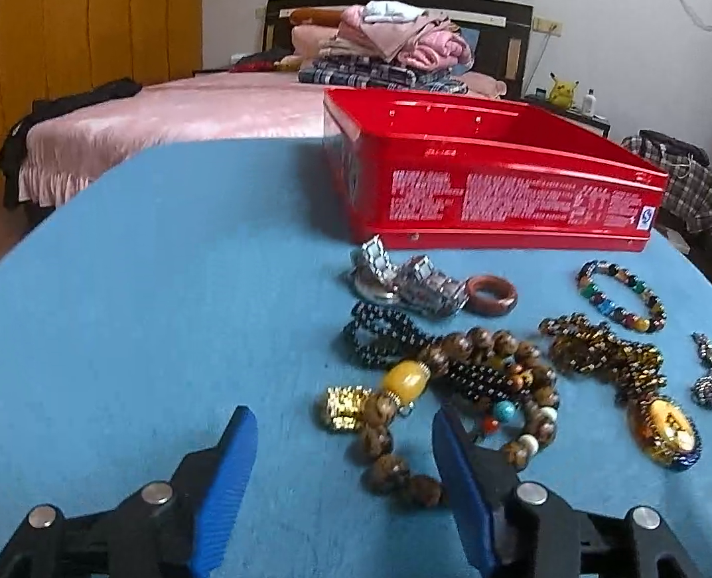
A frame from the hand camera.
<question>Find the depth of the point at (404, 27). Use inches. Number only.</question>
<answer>47.1</answer>
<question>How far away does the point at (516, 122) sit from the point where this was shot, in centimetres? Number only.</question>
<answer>42.2</answer>
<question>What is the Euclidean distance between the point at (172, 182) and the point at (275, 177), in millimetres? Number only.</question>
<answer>93</answer>
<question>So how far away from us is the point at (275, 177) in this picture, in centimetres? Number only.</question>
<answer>33.5</answer>
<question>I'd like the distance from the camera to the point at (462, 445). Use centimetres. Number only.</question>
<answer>8.8</answer>
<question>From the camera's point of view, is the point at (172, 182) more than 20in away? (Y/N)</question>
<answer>N</answer>
